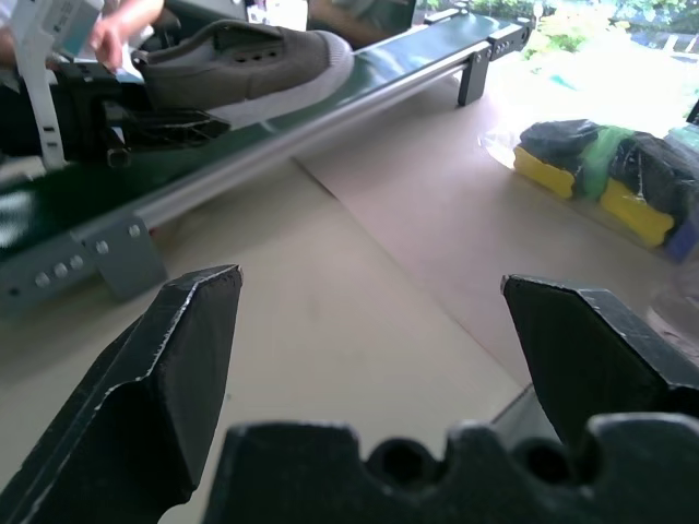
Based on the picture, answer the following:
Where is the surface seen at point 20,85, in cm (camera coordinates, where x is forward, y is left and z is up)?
(25.5, 19.5, 10.5)

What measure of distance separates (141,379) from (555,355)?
71 mm

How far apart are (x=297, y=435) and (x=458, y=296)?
29.2 cm

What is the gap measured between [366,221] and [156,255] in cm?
17.8

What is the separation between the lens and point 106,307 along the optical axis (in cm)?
31.6

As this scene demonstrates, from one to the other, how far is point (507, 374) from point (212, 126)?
272 mm

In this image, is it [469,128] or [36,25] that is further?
[469,128]

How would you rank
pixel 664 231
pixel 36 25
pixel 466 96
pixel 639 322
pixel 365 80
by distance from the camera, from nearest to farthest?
pixel 639 322
pixel 36 25
pixel 664 231
pixel 365 80
pixel 466 96

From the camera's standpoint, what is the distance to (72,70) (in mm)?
267

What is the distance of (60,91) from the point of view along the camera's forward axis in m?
0.265

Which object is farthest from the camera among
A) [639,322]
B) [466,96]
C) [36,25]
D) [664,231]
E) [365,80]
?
[466,96]

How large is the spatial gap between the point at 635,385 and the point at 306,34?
36.6 centimetres

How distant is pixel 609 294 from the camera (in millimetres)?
75

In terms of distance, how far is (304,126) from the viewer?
381mm

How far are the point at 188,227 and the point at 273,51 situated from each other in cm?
16.5

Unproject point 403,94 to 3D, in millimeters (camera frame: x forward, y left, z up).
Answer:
(466, -61, 181)

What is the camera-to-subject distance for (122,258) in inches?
11.73

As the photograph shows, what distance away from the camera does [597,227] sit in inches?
15.10

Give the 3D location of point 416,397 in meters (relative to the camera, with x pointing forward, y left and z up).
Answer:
(0.262, -0.042, -0.082)

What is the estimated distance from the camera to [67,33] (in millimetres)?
250

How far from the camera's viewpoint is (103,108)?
0.279 metres

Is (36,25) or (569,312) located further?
(36,25)

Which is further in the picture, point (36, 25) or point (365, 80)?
point (365, 80)
